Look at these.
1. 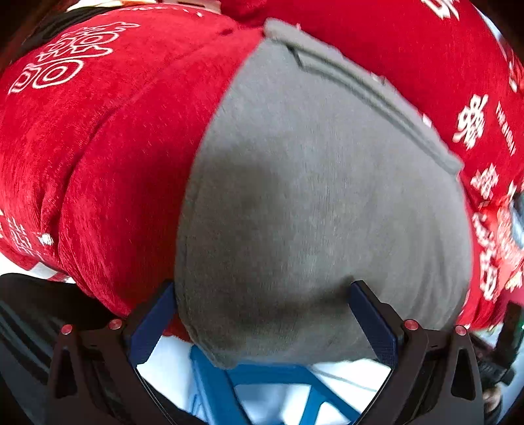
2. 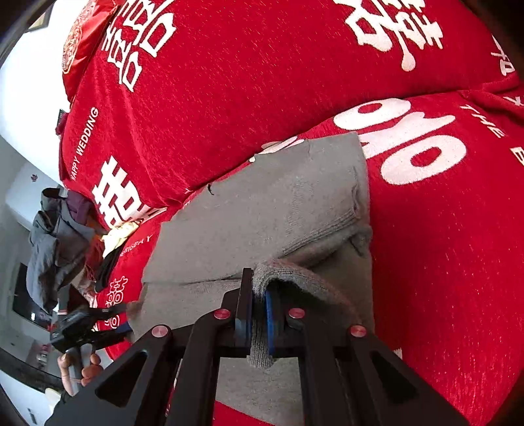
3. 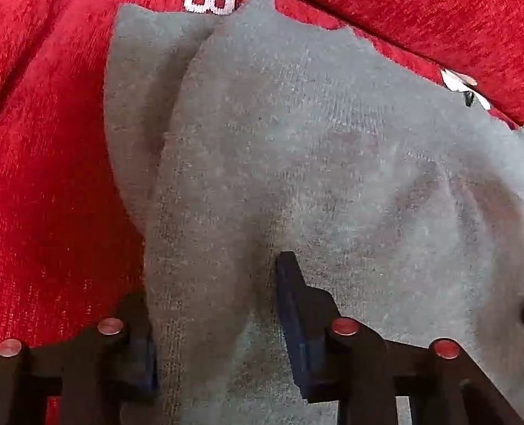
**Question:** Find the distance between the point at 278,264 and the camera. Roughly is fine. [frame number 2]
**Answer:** about 10 centimetres

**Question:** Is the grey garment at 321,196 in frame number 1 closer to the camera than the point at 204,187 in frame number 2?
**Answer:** yes

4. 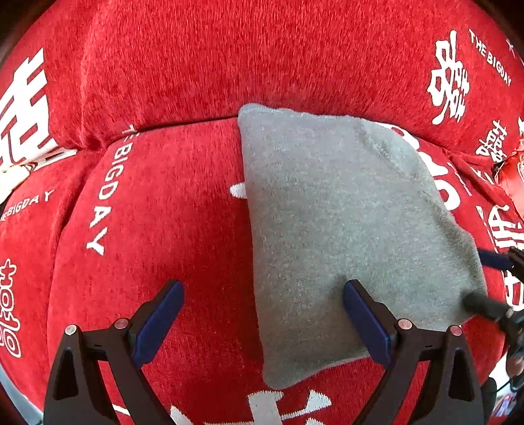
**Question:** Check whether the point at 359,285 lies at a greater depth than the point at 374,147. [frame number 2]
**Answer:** no

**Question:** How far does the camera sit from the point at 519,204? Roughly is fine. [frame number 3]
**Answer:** about 24 centimetres

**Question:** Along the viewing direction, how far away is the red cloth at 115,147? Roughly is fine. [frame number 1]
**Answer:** about 10 centimetres

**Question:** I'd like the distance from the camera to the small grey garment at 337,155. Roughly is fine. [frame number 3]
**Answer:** about 16 centimetres

